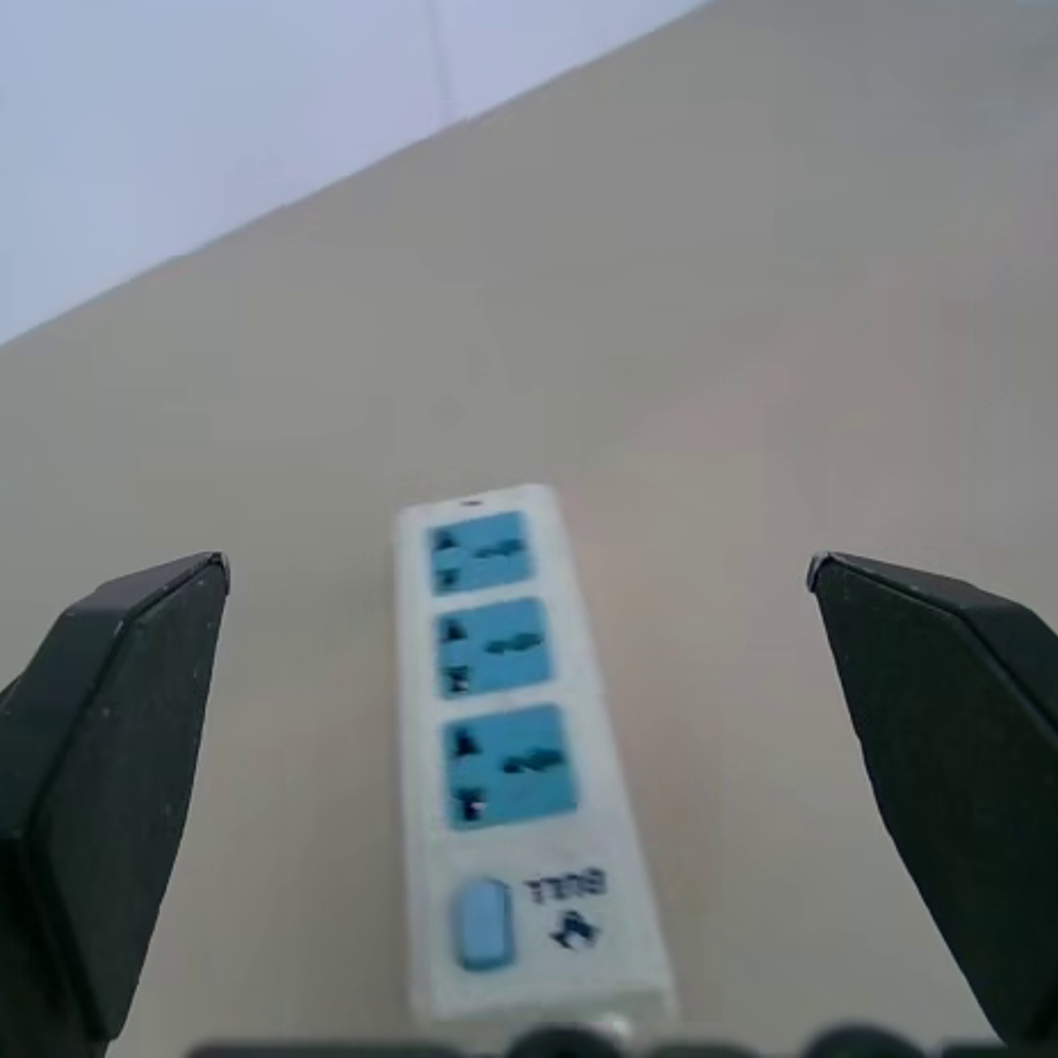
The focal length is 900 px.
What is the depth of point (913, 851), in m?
0.084
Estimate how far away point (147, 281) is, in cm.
65.0
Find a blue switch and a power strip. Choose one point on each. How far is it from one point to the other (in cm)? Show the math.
Blue switch: at (484, 899), depth ≈ 19.8 cm
Power strip: at (534, 920), depth ≈ 19.3 cm
Offset across the image ≈ 1.1 cm
Depth offset = 19.8 − 19.3 = 0.5 cm
Distance = √(offset across the image² + depth offset²) = √(1.1² + 0.5²) = 1.2 cm
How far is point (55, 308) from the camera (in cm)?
57.9
